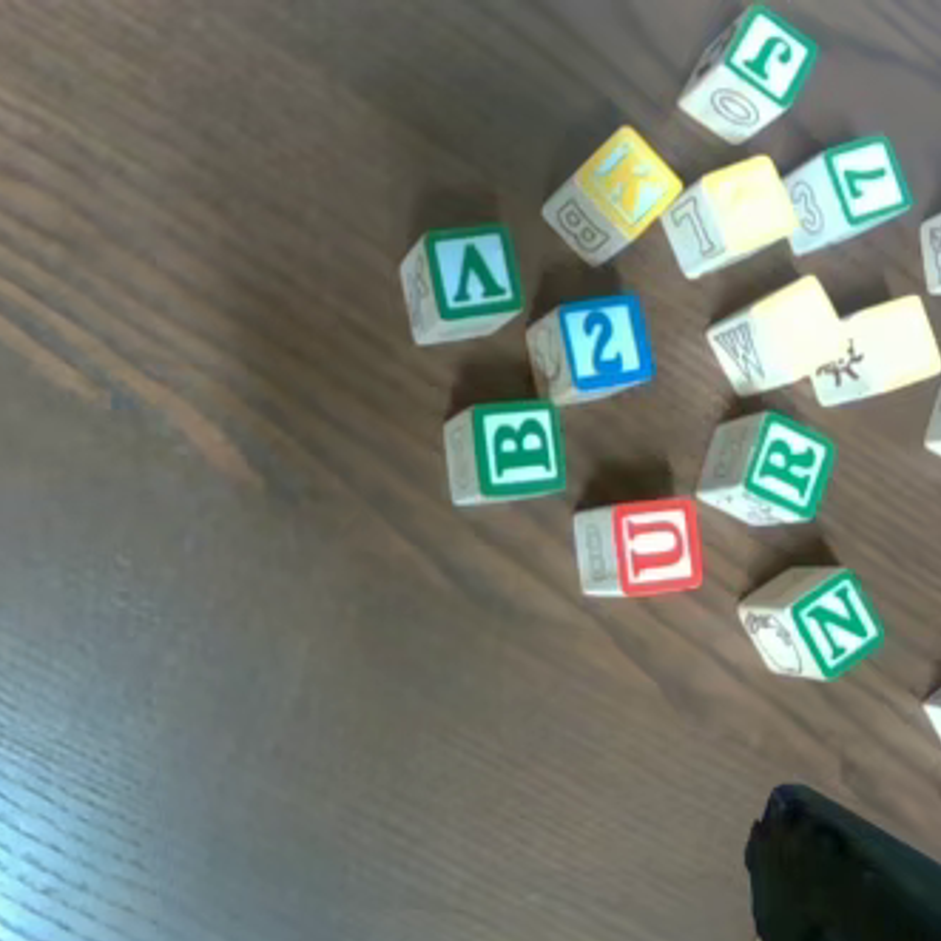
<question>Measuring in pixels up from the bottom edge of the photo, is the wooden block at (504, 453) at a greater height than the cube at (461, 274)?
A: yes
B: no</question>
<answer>B: no</answer>
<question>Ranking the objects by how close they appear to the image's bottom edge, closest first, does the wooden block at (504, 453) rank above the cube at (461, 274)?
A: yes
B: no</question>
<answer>A: yes</answer>
